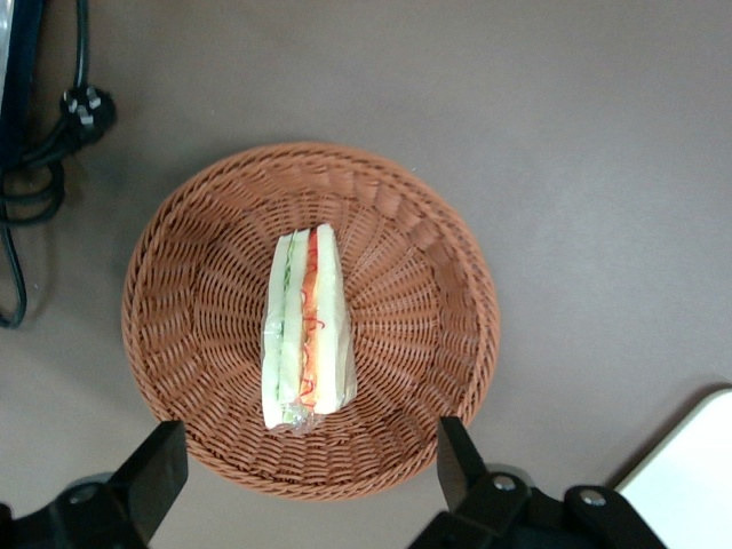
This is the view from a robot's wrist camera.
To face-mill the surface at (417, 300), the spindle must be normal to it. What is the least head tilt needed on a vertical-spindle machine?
Roughly 11 deg
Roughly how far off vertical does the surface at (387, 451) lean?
Roughly 29 deg
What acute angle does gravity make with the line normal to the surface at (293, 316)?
Roughly 44 deg
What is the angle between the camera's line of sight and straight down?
Roughly 13 deg
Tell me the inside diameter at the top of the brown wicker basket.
Roughly 271 mm
